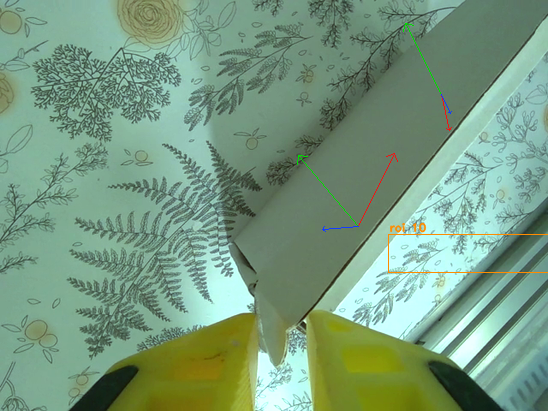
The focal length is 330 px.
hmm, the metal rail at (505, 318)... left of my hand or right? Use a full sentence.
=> The metal rail at (505, 318) lies to the gripper's right.
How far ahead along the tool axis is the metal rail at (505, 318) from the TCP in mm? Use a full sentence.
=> The along-axis distance from the fingertips to the metal rail at (505, 318) works out to 163 mm.
